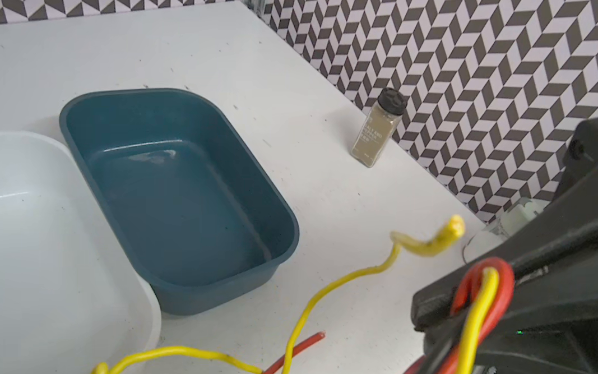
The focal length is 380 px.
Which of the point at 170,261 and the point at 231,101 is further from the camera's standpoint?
the point at 231,101

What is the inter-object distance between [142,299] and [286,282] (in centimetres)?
16.7

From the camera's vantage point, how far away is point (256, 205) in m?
0.468

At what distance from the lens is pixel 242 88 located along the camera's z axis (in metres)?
0.688

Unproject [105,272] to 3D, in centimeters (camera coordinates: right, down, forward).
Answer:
(-18.8, 8.3, 37.8)

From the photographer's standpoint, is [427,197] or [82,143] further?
[427,197]

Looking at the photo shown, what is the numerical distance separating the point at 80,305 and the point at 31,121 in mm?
244

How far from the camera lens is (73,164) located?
0.382m

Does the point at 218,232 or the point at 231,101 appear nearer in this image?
the point at 218,232

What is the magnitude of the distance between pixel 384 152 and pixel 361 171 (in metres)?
0.082

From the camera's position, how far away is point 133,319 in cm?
34.8

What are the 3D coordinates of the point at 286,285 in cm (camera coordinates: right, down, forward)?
(-1.3, 11.2, 43.7)

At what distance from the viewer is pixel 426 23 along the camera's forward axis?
26.08 inches

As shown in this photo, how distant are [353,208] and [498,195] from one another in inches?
10.99

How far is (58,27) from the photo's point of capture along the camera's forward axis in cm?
63.0

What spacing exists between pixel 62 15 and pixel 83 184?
1.268 feet

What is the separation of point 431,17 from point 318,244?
1.348ft

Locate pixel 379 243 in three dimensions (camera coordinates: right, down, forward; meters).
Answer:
(0.119, 0.079, 0.535)

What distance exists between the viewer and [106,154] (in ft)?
1.583

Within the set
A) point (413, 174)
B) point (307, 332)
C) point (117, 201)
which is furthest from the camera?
point (413, 174)

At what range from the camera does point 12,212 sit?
1.302ft

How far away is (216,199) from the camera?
494mm

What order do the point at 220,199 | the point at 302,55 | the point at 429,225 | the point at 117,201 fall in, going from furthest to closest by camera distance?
the point at 302,55 > the point at 429,225 > the point at 220,199 > the point at 117,201
